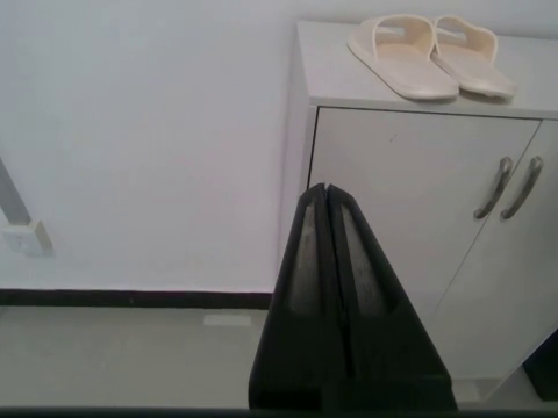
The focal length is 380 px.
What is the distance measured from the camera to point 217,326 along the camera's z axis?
1019mm

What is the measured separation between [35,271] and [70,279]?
80 millimetres

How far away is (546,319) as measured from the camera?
2.182 feet

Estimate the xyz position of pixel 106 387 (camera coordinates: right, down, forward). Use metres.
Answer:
(-0.408, 0.422, 0.902)

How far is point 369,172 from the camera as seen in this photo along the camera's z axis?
0.45 m

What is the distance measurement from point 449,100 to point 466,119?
0.03 m

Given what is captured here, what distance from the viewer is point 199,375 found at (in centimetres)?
93.4

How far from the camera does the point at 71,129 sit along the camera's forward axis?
71.7 cm

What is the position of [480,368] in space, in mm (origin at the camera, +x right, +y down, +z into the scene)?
(436, 346, 794)

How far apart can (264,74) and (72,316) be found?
0.81 m

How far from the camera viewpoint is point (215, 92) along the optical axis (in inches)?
26.76

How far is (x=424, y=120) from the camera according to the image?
406 mm

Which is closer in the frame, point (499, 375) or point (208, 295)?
point (499, 375)

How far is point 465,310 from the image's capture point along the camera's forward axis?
638 mm

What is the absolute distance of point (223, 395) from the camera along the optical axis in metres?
0.91

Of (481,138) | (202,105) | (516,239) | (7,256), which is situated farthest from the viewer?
(7,256)

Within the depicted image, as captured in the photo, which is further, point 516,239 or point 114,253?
point 114,253

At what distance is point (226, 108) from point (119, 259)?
482mm

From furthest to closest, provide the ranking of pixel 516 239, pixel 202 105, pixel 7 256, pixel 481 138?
pixel 7 256 → pixel 202 105 → pixel 516 239 → pixel 481 138

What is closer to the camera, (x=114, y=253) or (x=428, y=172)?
(x=428, y=172)

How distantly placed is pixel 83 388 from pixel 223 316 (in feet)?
1.19

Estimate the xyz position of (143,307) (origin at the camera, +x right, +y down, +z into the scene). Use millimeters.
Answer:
(-366, 265, 1033)

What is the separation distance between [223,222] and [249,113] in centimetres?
27.3
